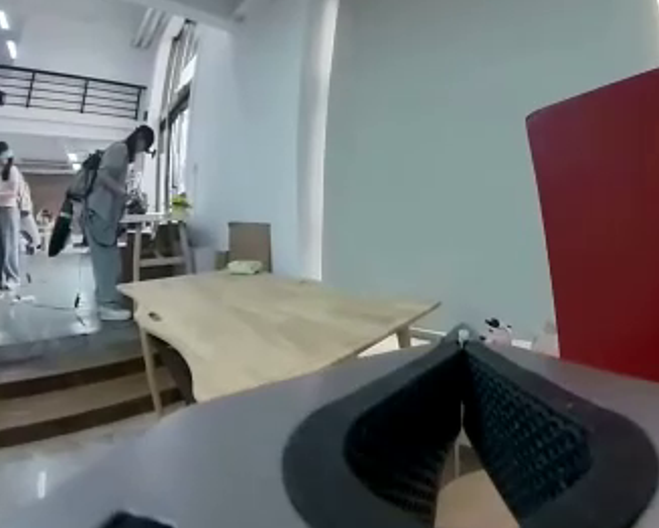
Prompt: How much depth separates pixel (433, 266) from pixel (207, 134)? No need to be exact.
Response: about 1.5 metres

Prompt: Using depth, how far is pixel (433, 266) from pixel (223, 199)? No need to be exact.
Response: about 1.9 metres

Prompt: What's the distance from my viewpoint to pixel (193, 45)? No need to be exact.
Response: about 4.2 metres

Prompt: What's the length of the vector from pixel (207, 134) to the book located at (649, 225)? No need to be exact.
Response: about 3.2 metres

Prompt: What's the camera depth reading for pixel (243, 98)? No need to be exact.
Response: about 2.2 metres

Prompt: Can you tell me whether the book located at (649, 225) or pixel (647, 395) is closer to the camera?
Response: pixel (647, 395)

Prompt: What's the distance to pixel (467, 112) from the camera position? No need to be exact.
Response: about 1.0 metres

